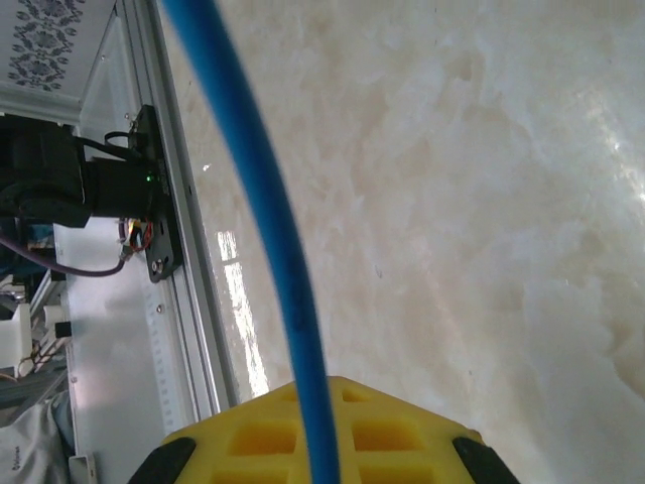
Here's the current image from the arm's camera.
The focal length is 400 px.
Depth to point (68, 318), please.
30.5 inches or so.
Guess how far point (547, 150) is from the lens.
6.3 inches, roughly.
Quick one: depth of point (108, 147)?
It's 16.0 inches away.
How much greater is the camera distance to point (273, 135) than to point (456, 344)?
Something like 4.0 inches.
